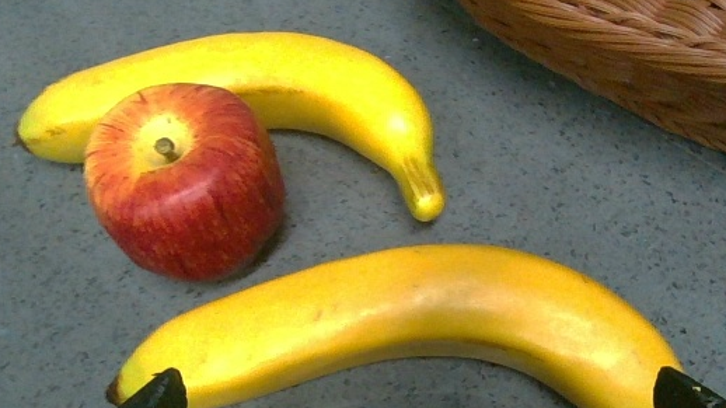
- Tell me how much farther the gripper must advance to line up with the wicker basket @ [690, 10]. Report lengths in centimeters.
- Around 22.4 cm.
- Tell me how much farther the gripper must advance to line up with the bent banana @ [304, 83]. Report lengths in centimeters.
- Around 16.2 cm.
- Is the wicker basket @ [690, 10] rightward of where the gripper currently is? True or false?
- True.
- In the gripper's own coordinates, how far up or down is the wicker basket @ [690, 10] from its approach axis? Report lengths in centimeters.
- 3.9 cm up.
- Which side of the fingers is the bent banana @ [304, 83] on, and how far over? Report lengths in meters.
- 0.031 m left.
